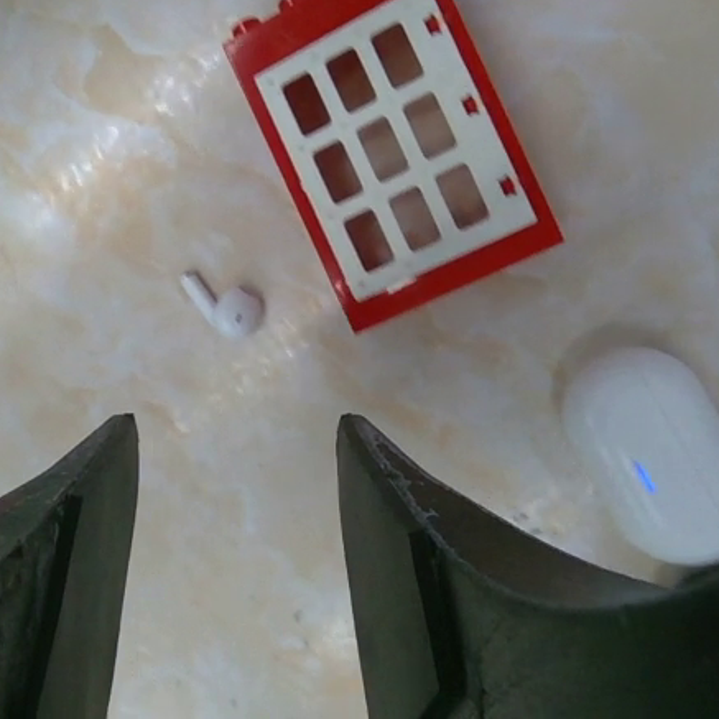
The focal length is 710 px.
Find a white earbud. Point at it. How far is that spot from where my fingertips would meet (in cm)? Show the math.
Where the fingertips would meet: at (238, 427), depth ~ 14.9 cm
White earbud: at (229, 311), depth ~ 24.4 cm
Ahead = object depth - fingertip depth = 24.4 - 14.9 = 9.5 cm
Right of the fingertips ~ -0.6 cm
Down from the fingertips ~ -2.6 cm
Distance = sqrt(ahead**2 + right**2 + down**2) = sqrt(9.5**2 + (-0.6)**2 + (-2.6)**2) = 9.9 cm
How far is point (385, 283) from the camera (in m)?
0.205
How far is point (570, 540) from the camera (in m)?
0.231
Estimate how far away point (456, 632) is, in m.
0.066
